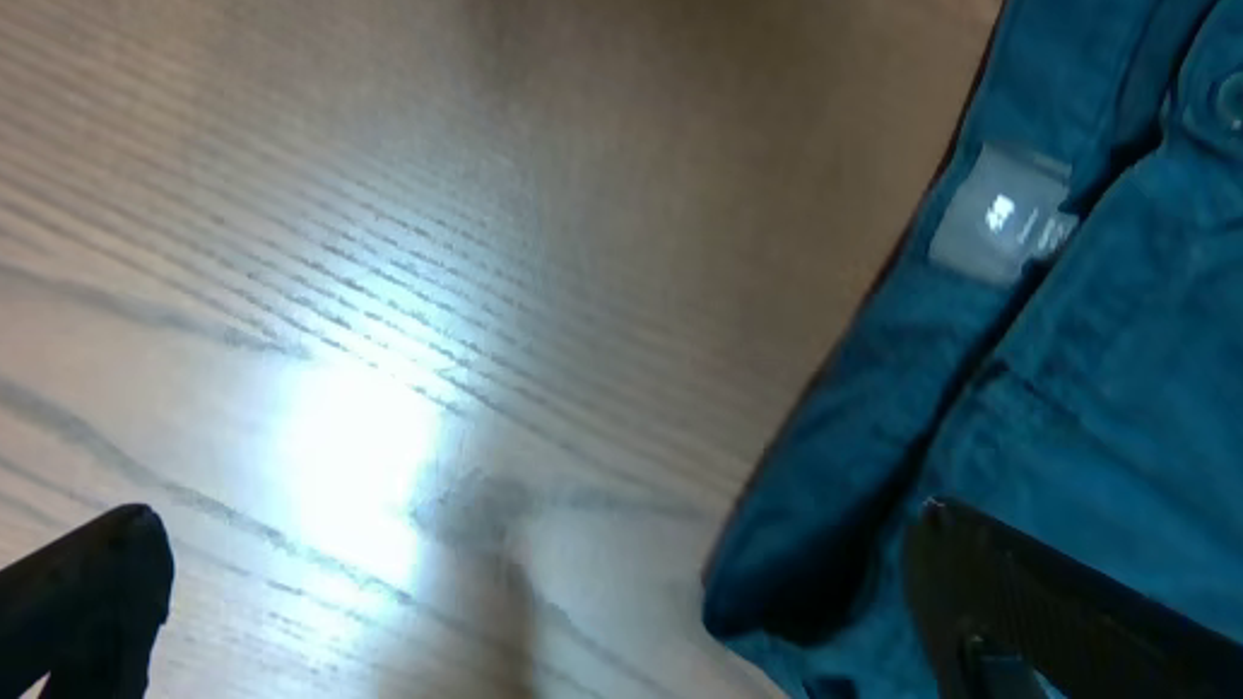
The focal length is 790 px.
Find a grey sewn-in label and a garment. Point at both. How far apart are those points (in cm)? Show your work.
Grey sewn-in label: at (1005, 227), depth ≈ 24.4 cm
Garment: at (1075, 396), depth ≈ 26.0 cm
Difference in the image plane ≈ 6.5 cm
Depth difference = 26.0 − 24.4 = 1.6 cm
Distance = √(difference in the image plane² + depth difference²) = √(6.5² + 1.6²) = 6.7 cm
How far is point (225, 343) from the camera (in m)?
0.255
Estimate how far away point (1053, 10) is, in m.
0.231
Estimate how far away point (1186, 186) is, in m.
0.243
